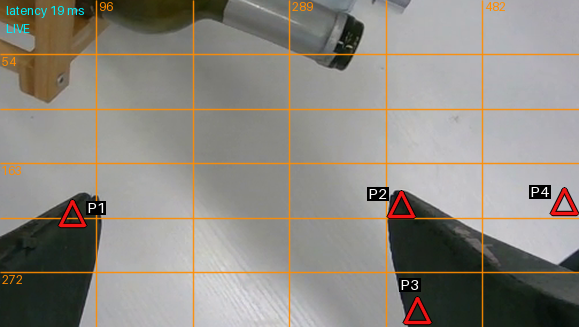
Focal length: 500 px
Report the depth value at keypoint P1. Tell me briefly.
12.0 cm or so.

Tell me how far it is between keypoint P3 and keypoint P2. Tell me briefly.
roughly 2.8 cm

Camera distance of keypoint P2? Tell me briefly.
Somewhere near 14.1 cm.

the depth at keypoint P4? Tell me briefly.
Estimated at 42.2 cm.

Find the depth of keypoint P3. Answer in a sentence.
It's about 12.8 cm away.

